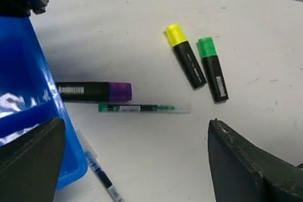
Determine if the end effector, advanced 620mm along its pointing direction, would still be short of the green-capped highlighter at (213, 67). Format: JSON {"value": false}
Determine if the end effector, advanced 80mm along its pointing direction, would still be short of the blue pen at (109, 182). Format: JSON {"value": true}
Determine if the end effector, advanced 90mm along its pointing direction, would still be short of the purple-tipped marker at (94, 91). Format: JSON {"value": true}
Determine if the end effector, advanced 400mm along its pointing direction, would still be short of the green pen at (140, 107). Format: JSON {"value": false}
